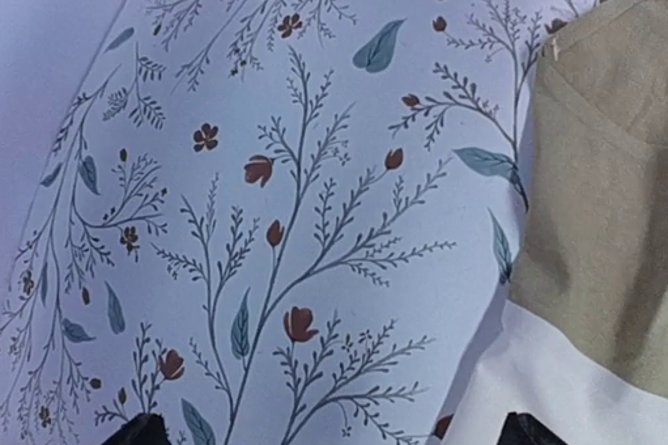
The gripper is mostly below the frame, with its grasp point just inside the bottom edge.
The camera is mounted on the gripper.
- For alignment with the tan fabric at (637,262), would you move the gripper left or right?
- right
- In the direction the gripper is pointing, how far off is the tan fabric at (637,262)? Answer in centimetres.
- 6 centimetres
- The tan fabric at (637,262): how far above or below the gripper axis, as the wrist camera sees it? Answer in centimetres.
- up by 1 centimetre
